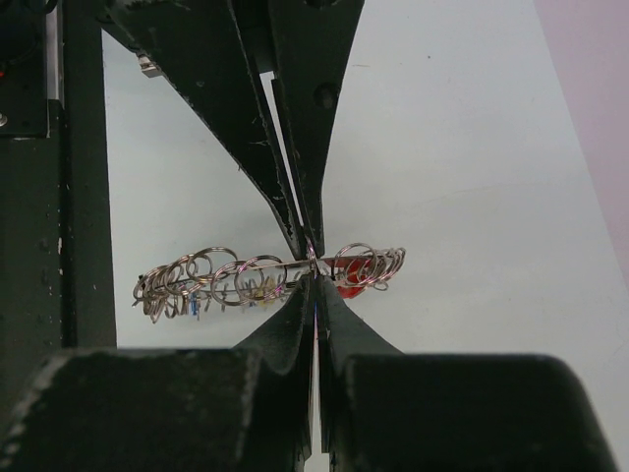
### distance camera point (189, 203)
40.5 centimeters

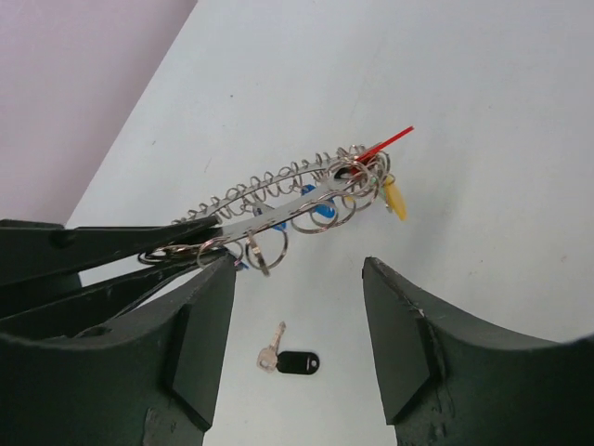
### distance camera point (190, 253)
18.6 centimeters

